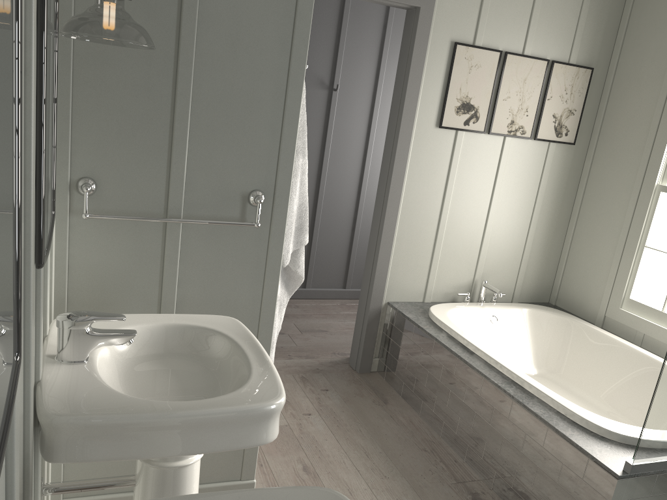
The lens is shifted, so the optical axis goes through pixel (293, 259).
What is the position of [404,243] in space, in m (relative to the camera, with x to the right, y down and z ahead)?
(0.66, -0.09, 3.41)

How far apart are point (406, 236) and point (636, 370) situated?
1.41 metres

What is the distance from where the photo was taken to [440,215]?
3435 millimetres

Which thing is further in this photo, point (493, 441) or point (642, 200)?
point (642, 200)

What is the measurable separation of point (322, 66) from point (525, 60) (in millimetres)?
1514

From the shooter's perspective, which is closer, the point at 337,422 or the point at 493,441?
the point at 493,441

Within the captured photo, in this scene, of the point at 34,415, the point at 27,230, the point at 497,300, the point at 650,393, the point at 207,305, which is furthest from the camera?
the point at 497,300

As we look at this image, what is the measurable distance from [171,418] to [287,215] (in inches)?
38.6

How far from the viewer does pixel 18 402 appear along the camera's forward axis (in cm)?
80

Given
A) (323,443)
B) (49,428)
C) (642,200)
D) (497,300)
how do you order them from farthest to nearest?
(497,300) > (642,200) > (323,443) > (49,428)

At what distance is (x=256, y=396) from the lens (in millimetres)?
1313

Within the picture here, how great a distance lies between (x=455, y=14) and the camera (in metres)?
3.10

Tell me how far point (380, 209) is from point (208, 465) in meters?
1.76

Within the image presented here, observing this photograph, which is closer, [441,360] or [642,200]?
[441,360]

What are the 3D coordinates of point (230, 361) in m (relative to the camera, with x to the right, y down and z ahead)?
(-0.17, 0.28, 1.56)

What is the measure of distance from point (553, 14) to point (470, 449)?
2.46 metres

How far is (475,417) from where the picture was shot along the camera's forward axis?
2.69 meters

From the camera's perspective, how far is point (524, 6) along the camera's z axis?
3.22 metres

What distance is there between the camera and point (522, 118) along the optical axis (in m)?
3.41

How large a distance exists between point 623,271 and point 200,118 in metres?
2.77

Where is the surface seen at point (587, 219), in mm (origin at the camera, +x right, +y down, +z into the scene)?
(1866, -249, 3653)

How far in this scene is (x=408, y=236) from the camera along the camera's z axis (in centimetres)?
341

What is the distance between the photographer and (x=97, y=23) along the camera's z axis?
1.34 m
